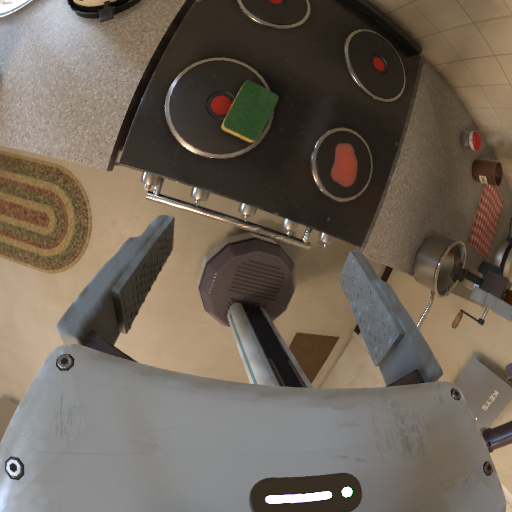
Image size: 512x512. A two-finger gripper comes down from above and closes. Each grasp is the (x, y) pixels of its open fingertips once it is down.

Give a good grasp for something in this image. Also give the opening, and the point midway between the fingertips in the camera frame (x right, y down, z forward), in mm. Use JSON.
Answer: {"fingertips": [[226, 102], [269, 123]], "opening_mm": 86, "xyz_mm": [-13, -247, 386]}

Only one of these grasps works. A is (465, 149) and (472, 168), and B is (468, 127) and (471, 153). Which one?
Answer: B

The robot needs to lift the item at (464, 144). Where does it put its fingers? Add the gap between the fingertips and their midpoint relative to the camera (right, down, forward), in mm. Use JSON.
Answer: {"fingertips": [[469, 127], [471, 152]], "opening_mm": 83, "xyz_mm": [686, -370, 536]}

